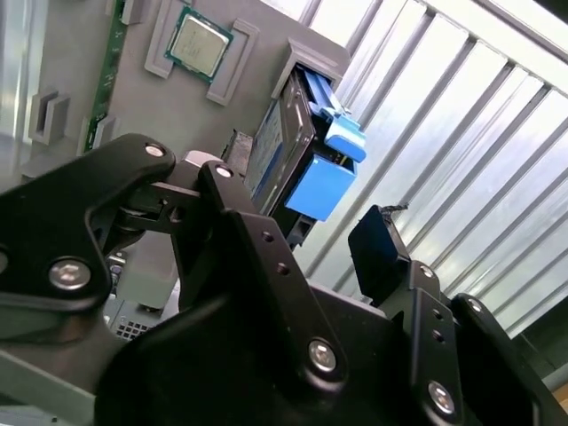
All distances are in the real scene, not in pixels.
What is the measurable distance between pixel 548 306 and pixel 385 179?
28.5cm

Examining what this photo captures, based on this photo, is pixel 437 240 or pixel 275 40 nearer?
pixel 275 40

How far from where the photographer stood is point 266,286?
7.2cm

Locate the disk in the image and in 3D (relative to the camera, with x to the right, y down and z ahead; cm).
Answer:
[284, 143], at (0.1, -3.4, 17.5)

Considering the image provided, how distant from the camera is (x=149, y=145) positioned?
4.09 inches

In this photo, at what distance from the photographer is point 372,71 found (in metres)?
0.28

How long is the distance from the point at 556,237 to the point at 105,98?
44.7cm

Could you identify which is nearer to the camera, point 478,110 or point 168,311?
point 478,110

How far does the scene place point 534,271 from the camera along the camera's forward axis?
15.36 inches

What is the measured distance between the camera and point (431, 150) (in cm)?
31.1

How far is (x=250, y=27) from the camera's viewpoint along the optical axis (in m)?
0.24

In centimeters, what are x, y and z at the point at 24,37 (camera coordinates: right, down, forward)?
(-19.2, -12.8, 25.8)

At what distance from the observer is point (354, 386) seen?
0.07 m

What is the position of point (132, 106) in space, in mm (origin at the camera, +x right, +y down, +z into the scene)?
(-119, -83, 277)

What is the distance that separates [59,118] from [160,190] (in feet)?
0.76

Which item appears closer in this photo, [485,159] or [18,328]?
[18,328]

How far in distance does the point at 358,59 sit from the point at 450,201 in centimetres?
16.6

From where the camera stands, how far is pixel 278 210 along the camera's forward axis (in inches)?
6.13
